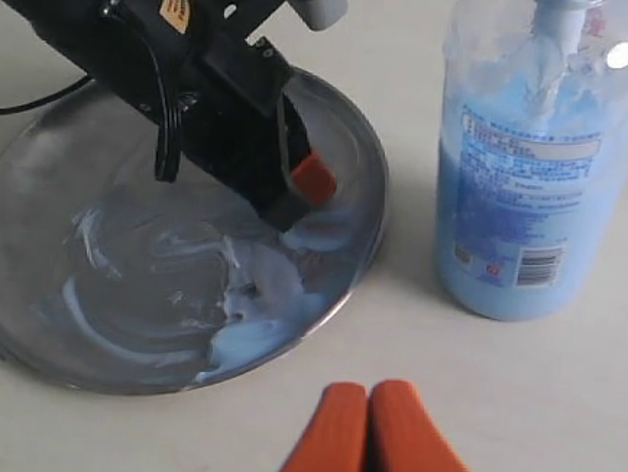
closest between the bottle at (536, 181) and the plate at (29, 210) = The bottle.
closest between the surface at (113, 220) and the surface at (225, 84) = The surface at (225, 84).
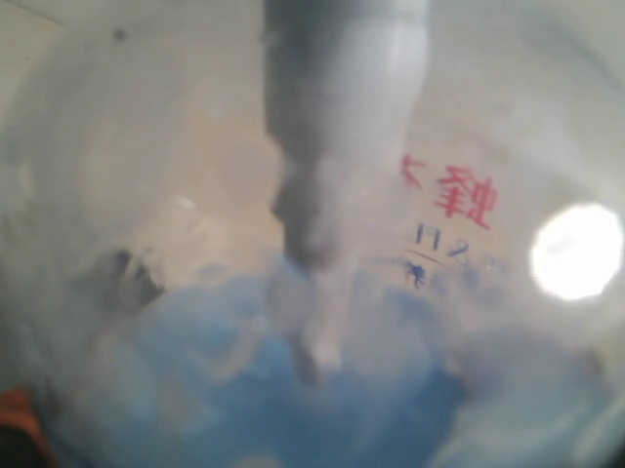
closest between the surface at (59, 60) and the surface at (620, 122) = The surface at (620, 122).
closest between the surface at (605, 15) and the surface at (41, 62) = The surface at (605, 15).
